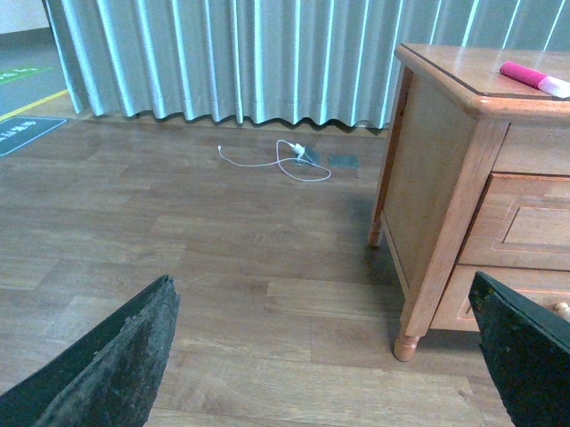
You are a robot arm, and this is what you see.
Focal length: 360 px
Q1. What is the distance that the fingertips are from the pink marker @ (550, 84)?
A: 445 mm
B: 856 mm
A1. A

